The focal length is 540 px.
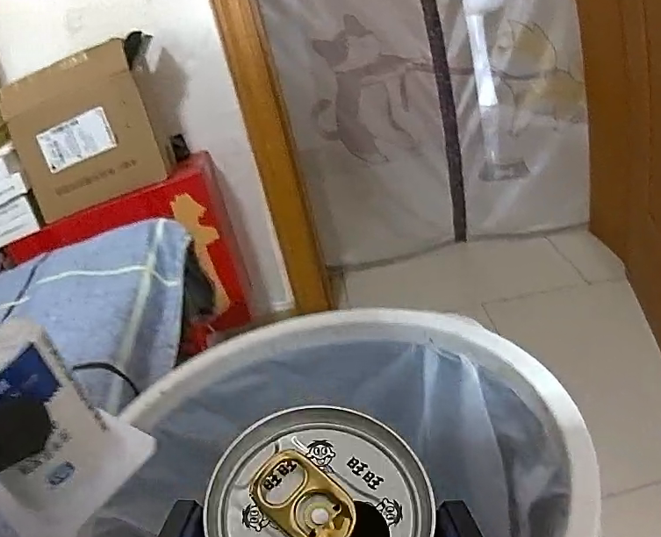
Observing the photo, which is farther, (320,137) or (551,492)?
(320,137)

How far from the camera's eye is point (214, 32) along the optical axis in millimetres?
930

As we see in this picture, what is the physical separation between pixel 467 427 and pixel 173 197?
2.420 feet

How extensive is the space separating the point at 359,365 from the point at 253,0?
848 millimetres

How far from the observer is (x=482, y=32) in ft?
3.966

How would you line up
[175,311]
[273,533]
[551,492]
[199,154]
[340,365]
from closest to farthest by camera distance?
[273,533]
[551,492]
[340,365]
[175,311]
[199,154]

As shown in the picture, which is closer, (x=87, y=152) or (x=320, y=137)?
(x=87, y=152)

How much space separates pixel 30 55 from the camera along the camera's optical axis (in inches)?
35.54

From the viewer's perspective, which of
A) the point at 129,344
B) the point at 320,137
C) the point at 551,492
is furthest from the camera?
the point at 320,137

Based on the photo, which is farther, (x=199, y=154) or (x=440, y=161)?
(x=440, y=161)

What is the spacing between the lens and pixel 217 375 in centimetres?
30.3

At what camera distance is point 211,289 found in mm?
701

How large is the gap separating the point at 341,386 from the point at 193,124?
32.28 inches

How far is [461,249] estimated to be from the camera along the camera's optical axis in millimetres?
1464

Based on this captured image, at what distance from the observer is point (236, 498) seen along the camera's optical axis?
102mm

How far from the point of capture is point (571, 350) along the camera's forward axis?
1.023 metres

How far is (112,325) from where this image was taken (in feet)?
1.259

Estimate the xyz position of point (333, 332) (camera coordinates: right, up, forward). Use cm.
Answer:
(0.2, -3.7, 31.1)

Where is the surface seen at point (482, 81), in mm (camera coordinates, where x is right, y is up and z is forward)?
(373, 481, 1264)

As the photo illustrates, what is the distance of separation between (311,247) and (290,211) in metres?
0.093

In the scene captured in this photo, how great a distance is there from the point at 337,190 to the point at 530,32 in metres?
0.655

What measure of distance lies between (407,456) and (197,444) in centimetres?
22.0

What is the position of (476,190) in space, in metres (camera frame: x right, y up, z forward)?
(0.385, 0.217, 1.403)
